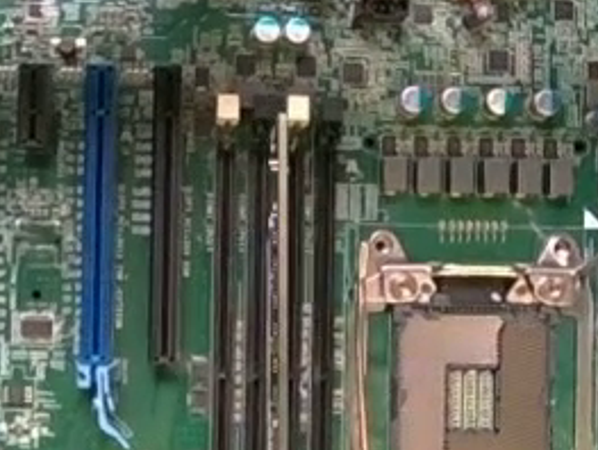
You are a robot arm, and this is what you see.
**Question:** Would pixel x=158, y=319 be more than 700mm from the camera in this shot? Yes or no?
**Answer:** no

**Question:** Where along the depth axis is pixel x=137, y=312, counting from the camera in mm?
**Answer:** 274mm

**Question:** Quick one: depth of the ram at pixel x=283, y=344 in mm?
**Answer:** 262mm

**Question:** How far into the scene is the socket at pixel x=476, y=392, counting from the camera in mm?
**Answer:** 285mm

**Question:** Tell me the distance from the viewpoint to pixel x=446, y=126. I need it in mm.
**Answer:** 288mm

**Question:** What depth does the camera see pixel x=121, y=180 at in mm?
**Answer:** 275mm

